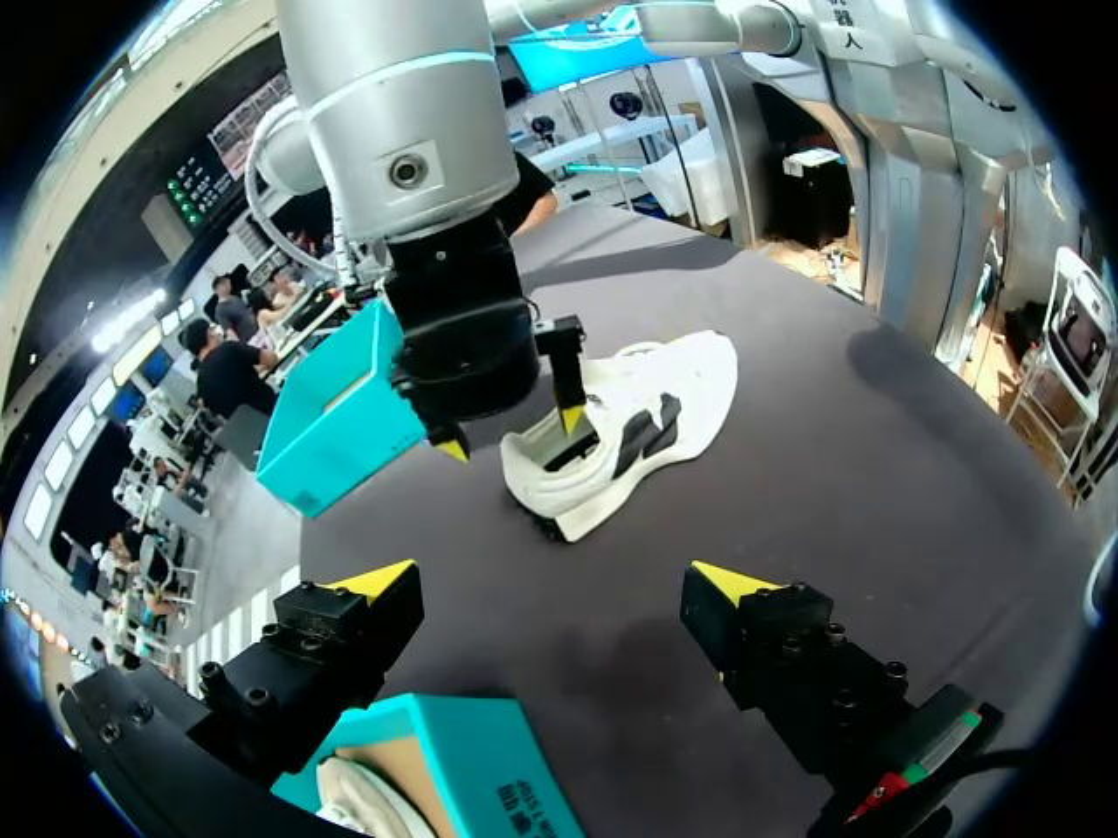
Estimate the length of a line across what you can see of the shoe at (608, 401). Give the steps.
Physical size ~ 12.7 cm
Edge pixels: (583, 364), (656, 469)
Apparent size = sqrt((656 - 583)**2 + (469 - 364)**2) = 128 px
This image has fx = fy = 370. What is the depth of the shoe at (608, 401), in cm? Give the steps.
Depth = focal length * physical size / apparent size = 370 * 12.7 / 128 = 36.7 cm
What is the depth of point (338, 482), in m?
0.540
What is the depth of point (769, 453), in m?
0.333
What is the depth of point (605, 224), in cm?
83.1
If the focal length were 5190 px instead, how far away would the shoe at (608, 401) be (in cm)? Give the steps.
Depth = focal length * physical size / apparent size = 5190 * 12.7 / 128 = 514.9 cm
